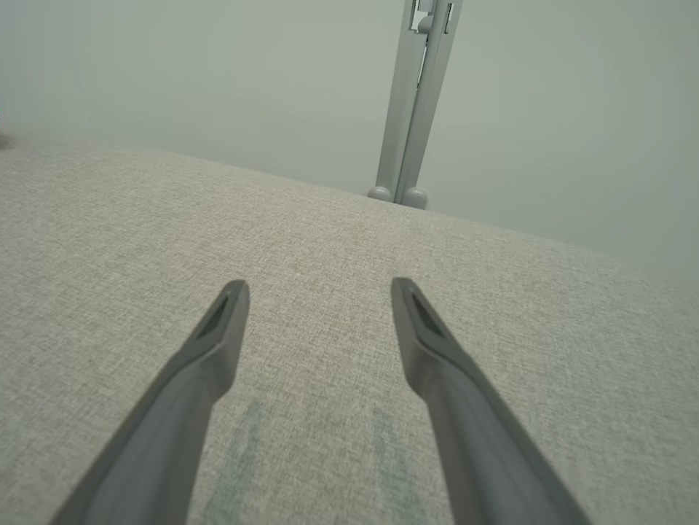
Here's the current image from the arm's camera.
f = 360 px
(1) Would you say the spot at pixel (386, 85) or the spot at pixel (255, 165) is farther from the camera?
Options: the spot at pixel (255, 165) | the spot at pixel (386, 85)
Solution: the spot at pixel (255, 165)
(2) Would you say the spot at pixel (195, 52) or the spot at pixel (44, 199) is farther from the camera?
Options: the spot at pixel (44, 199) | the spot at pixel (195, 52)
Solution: the spot at pixel (195, 52)
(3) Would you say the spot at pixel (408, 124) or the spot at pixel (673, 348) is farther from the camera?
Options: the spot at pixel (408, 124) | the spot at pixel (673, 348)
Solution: the spot at pixel (408, 124)
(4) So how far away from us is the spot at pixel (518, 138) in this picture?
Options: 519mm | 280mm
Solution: 519mm
